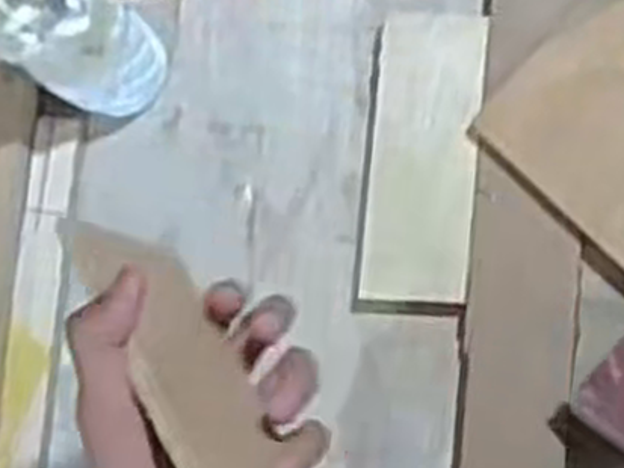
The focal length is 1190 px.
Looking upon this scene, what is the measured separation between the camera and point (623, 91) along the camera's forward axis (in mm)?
674

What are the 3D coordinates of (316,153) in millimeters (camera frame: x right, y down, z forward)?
(4, -49, 741)

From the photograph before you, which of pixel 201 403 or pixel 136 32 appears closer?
pixel 201 403

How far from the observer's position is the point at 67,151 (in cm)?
77.0

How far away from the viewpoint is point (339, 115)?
74.0 cm

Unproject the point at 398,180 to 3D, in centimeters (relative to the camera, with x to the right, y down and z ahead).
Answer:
(5.2, -3.2, 70.8)

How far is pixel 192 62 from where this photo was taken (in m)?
0.769

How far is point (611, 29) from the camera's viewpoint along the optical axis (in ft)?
2.233

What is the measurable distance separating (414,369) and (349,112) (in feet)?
0.531

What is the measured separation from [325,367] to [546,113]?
20.1 centimetres

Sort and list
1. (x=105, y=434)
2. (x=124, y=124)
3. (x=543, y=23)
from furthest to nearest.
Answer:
1. (x=124, y=124)
2. (x=543, y=23)
3. (x=105, y=434)

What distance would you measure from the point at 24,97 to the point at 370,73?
0.688ft

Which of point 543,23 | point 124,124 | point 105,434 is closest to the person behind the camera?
point 105,434

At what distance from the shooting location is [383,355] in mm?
715

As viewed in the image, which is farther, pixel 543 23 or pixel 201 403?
pixel 543 23

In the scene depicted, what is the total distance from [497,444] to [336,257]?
0.151m

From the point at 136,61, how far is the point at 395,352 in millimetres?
230

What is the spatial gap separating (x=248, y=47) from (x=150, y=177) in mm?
100

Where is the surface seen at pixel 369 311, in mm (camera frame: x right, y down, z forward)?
(35, 47, 721)

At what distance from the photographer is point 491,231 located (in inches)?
27.15

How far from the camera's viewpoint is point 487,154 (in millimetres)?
694

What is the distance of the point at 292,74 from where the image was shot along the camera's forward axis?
29.50 inches

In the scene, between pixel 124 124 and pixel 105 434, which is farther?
pixel 124 124
